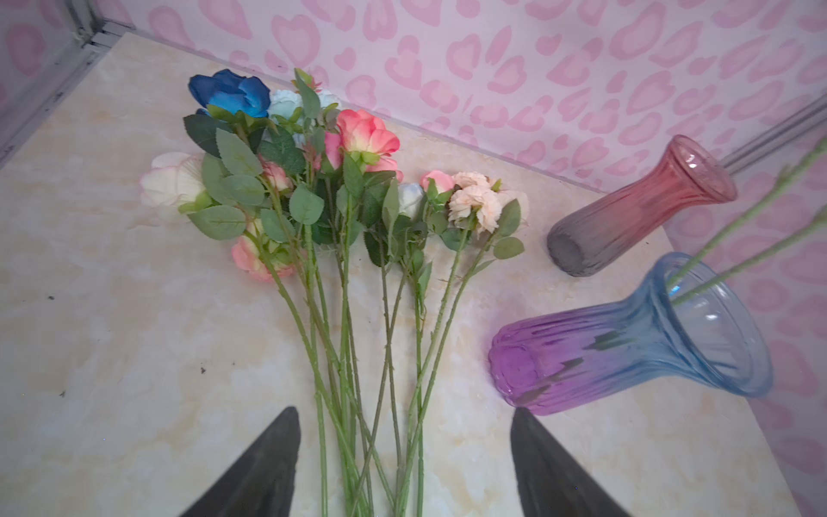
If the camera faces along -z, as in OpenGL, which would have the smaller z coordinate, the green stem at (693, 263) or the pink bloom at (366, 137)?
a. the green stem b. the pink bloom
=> b
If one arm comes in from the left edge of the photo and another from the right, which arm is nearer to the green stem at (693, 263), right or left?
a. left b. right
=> b
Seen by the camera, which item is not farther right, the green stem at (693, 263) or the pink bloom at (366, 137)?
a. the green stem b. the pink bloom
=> b
